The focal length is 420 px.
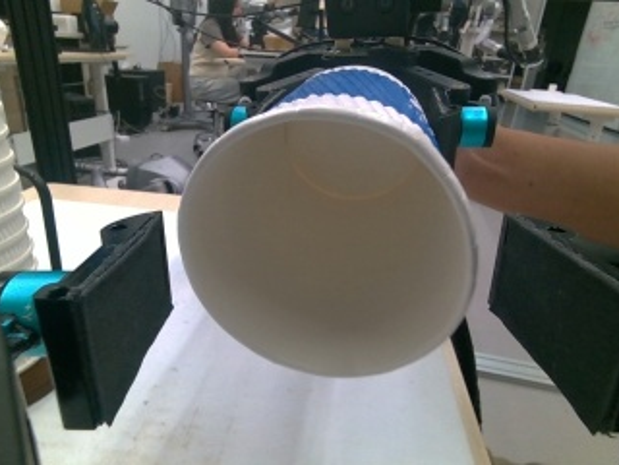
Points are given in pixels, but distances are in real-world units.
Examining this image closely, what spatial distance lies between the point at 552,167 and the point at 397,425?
0.687 ft

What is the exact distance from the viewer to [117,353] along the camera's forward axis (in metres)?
0.07

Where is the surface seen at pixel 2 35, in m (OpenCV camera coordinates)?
(-1.381, -0.885, 1.819)

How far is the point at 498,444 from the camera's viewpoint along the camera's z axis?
97.3cm

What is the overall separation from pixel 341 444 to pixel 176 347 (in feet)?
0.45

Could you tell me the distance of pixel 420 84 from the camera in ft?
0.63

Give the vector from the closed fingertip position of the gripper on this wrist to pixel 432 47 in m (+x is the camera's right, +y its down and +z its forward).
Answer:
(0.058, -0.102, 0.104)

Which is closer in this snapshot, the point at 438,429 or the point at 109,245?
the point at 109,245

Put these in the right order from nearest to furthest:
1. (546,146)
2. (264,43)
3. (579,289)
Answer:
(579,289) < (546,146) < (264,43)

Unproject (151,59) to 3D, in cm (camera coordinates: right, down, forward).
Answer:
(-156.2, -171.5, 407.9)

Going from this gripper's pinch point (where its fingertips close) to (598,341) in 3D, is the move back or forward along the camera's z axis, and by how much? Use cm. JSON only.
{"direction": "back", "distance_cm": 4.2}

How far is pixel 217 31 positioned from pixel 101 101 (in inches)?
36.61

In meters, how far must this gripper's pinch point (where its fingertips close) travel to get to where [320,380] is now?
0.20

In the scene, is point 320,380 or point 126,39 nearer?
point 320,380

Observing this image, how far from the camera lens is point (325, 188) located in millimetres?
147

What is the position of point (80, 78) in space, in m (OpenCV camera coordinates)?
(-1.735, -1.164, 3.089)

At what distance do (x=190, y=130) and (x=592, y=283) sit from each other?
3917 millimetres

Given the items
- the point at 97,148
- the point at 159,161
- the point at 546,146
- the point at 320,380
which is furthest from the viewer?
the point at 97,148

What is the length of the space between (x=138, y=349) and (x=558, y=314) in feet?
0.27

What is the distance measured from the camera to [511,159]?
31.1cm

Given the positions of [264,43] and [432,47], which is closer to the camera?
[432,47]

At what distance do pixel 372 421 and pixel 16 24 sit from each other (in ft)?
4.55

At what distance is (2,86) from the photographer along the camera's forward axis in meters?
1.79

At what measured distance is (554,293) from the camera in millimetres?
83

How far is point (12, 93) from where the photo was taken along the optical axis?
1.85 metres

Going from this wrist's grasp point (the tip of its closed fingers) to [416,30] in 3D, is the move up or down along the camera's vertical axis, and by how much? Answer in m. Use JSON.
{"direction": "up", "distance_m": 0.115}

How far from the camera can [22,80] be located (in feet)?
3.85
